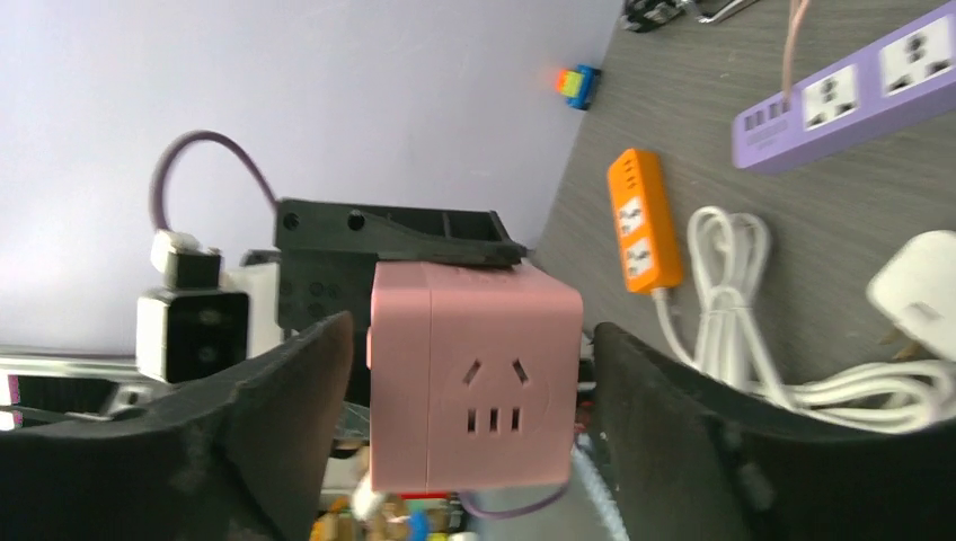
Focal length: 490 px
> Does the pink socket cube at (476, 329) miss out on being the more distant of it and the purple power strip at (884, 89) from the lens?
Yes
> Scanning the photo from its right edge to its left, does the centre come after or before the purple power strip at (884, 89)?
After
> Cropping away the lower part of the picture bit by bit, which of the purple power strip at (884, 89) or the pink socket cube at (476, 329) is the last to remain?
The purple power strip
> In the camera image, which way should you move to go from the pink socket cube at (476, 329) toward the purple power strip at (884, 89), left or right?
Right
